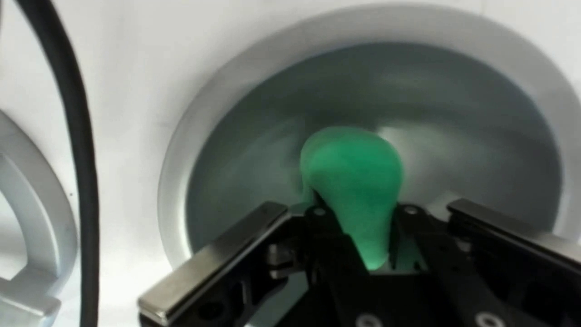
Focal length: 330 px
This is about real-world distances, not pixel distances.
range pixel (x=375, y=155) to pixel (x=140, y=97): 92 millimetres
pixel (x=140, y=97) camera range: 116 millimetres
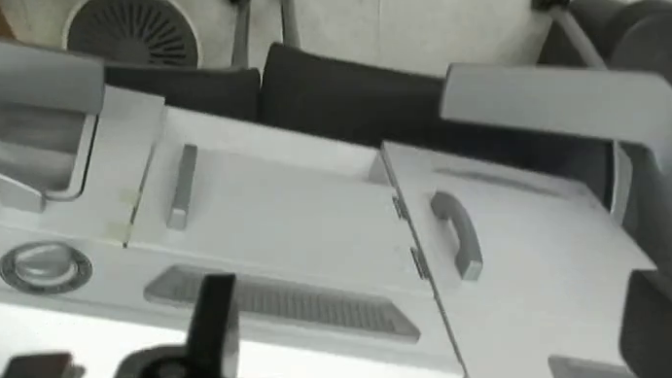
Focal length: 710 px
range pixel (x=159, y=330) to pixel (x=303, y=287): 123 millimetres
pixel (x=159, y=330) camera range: 438 millimetres
